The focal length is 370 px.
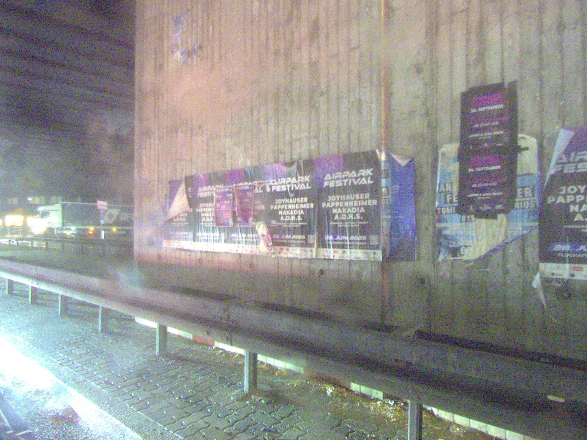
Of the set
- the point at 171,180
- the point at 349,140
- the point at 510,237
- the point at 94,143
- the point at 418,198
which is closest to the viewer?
the point at 510,237

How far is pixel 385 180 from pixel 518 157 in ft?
2.78

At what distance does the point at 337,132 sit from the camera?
302 centimetres

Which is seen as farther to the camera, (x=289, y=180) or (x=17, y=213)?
(x=17, y=213)

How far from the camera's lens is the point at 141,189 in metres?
4.90

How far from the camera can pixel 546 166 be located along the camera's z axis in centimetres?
216

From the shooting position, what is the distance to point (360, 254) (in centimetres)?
284

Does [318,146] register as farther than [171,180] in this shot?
No

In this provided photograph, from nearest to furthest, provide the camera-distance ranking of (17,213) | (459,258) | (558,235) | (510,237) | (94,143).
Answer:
(558,235)
(510,237)
(459,258)
(94,143)
(17,213)

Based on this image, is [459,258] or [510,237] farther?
[459,258]

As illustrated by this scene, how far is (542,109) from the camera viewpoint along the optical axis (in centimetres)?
217

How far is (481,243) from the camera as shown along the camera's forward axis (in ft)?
7.68

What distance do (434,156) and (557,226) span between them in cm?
84

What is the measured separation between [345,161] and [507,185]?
115cm

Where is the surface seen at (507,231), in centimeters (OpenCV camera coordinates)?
(131, 7, 228)

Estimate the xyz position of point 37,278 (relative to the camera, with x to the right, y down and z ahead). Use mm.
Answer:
(-3603, 797, 5061)

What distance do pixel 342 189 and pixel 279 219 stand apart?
2.35ft

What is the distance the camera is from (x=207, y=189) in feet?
13.1

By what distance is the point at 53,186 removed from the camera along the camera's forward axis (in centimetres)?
5598

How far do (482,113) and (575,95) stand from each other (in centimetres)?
46

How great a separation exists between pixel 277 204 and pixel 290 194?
0.16 metres

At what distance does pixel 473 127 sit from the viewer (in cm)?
236

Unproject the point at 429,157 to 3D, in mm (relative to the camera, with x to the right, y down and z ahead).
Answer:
(963, -428, 2615)
